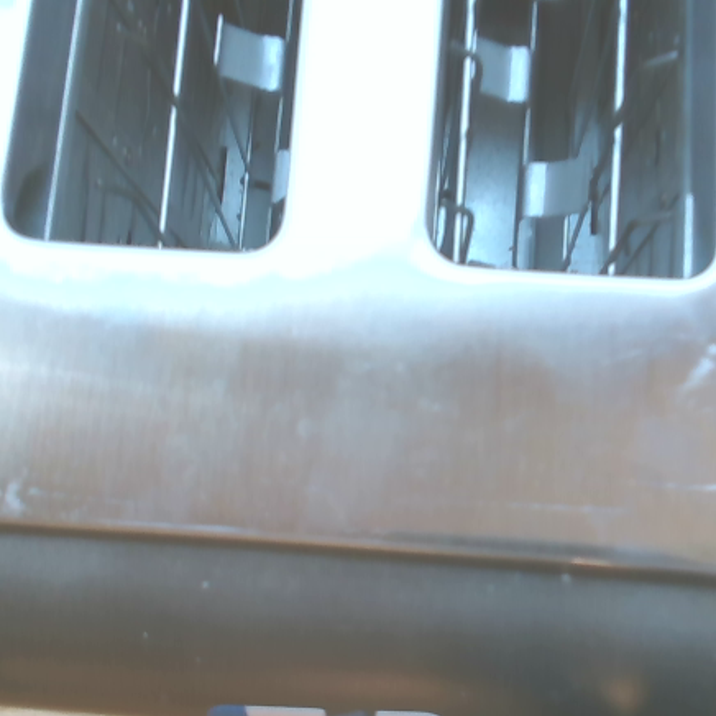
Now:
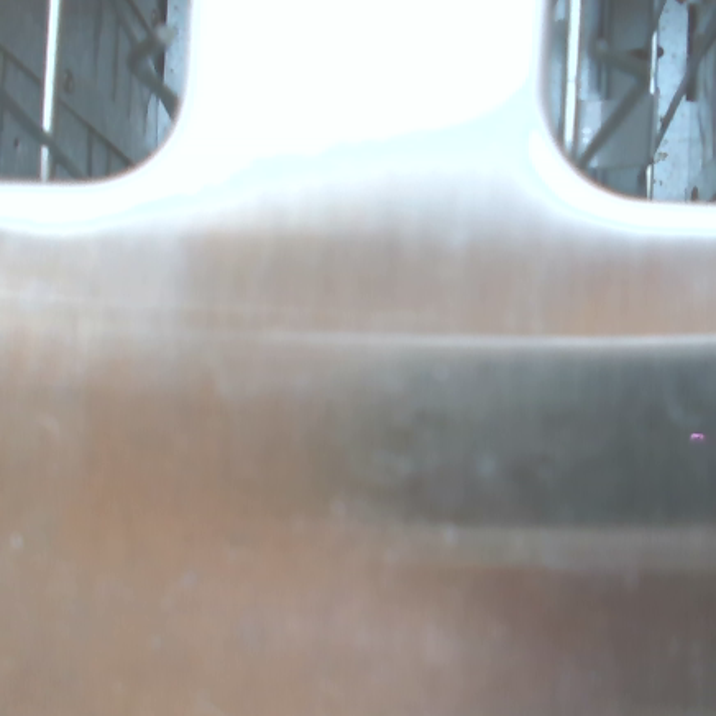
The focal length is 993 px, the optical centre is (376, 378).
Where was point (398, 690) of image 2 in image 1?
[360, 459]
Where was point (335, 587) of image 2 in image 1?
[336, 418]
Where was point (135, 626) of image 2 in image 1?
[255, 431]
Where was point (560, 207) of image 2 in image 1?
[430, 272]
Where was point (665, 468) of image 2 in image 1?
[468, 375]
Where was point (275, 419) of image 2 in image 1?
[314, 351]
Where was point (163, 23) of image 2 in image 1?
[223, 166]
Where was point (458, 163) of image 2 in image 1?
[391, 254]
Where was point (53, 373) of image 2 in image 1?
[227, 330]
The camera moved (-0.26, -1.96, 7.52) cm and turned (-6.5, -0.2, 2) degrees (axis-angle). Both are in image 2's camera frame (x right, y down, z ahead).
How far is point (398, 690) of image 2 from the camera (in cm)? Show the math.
Same point in image 1: (360, 459)
Lens distortion: small
Corrected for the turn = (360, 459) rotated by (6.5, 0.2, -2) degrees = (364, 347)
Parallax in y = 347 - 690 = -343 px
Pixels from centre = 347 - 378 = -31 px
Depth = (focal length * move down - pixels from centre * move ahead) / parallax = (993 * (-1.96) - (-31) * 7.52) / (-343) = (-1946.28 - (-233.12)) / (-343) = -1713.16 / (-343) = 5.0 cm
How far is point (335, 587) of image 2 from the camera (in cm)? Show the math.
Same point in image 1: (336, 418)
Lens distortion: small
Corrected for the turn = (336, 418) rotated by (6.5, 0.2, -2) degrees = (339, 307)
Parallax in y = 307 - 587 = -280 px
Pixels from centre = 307 - 378 = -71 px
Depth = (focal length * move down - pixels from centre * move ahead) / parallax = (993 * (-1.96) - (-71) * 7.52) / (-280) = (-1946.28 - (-533.92)) / (-280) = -1412.36 / (-280) = 5.0 cm
